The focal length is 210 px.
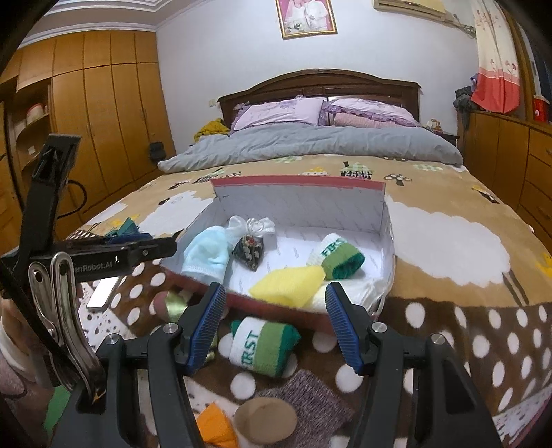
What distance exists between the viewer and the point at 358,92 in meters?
1.604

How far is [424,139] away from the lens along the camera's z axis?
708 millimetres

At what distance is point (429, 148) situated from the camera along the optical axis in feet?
2.282

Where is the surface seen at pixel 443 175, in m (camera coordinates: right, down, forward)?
(0.582, -0.195, 0.555)

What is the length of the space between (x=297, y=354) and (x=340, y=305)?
13.0cm

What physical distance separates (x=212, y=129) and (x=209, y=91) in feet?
1.931

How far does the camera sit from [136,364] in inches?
2.26

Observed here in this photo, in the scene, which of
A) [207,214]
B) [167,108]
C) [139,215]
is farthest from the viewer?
[167,108]

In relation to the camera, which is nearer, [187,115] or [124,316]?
[124,316]

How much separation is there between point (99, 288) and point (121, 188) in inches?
85.51

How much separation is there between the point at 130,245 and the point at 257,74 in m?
2.380

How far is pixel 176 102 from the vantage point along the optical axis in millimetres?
2218

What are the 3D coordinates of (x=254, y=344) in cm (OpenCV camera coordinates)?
(-2.0, 10.3, 17.3)

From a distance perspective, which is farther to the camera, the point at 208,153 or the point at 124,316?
the point at 208,153

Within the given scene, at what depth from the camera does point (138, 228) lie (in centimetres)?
50.2

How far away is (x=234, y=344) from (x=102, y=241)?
176 mm

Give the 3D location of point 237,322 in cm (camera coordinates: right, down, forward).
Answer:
(-3.9, 9.2, 20.0)

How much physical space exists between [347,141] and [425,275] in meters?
0.772

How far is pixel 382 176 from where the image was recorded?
23.01 inches

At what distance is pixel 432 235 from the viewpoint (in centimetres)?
29.7

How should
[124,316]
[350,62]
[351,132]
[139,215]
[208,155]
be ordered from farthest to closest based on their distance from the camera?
[350,62] > [208,155] > [351,132] > [139,215] > [124,316]

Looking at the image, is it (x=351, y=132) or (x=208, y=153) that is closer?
(x=351, y=132)

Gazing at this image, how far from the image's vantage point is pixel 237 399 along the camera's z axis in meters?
0.154
